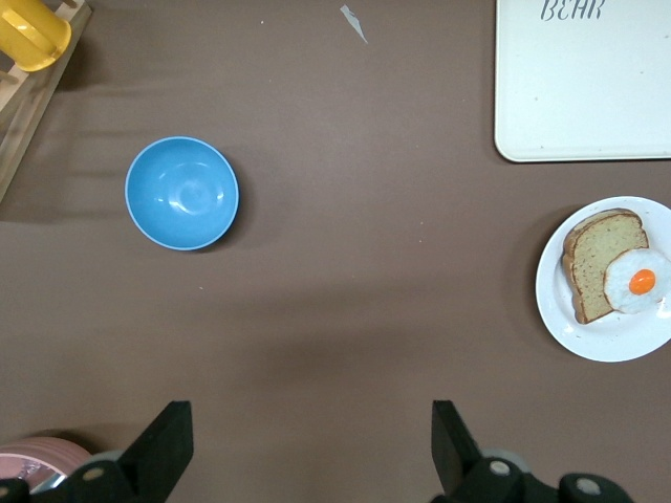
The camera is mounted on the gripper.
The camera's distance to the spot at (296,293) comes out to 54.9 centimeters.
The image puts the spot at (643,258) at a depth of 51.2 centimeters.
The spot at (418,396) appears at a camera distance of 57.0 centimeters.
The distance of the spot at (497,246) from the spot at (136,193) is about 47.0 centimeters.
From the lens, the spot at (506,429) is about 57.9 centimeters away.
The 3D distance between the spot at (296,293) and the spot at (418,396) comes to 22.5 centimeters.
